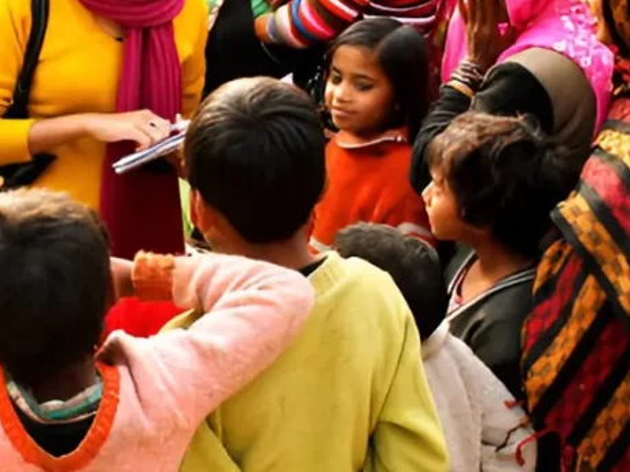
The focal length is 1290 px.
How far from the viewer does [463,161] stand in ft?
7.80

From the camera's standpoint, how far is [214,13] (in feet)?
11.4

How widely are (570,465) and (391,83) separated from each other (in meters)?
0.95

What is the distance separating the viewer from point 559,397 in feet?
7.69

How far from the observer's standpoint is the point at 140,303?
239 centimetres

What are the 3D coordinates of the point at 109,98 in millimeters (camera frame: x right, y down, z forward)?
(-445, -298, 2771)

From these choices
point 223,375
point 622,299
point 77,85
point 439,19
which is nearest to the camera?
point 223,375

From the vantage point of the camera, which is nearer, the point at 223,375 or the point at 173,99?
the point at 223,375

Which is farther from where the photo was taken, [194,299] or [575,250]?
[575,250]

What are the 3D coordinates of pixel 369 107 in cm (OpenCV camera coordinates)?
(12, -29, 291)

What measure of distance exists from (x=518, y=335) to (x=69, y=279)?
102cm

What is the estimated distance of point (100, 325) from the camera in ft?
5.67

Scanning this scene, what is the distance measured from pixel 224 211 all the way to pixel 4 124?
0.91 m

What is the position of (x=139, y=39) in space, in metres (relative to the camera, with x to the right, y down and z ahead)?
(-0.38, -0.43, 2.78)

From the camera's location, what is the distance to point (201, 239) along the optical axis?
2.86 meters

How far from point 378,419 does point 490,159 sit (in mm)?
601

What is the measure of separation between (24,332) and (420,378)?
2.17ft

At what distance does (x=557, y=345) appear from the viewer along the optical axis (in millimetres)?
2345

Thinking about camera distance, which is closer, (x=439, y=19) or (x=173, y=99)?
(x=173, y=99)

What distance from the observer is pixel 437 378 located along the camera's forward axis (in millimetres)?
2196

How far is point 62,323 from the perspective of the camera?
5.45 ft

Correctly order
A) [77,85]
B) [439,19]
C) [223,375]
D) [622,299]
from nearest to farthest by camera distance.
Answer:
[223,375]
[622,299]
[77,85]
[439,19]

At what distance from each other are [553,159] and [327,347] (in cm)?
74
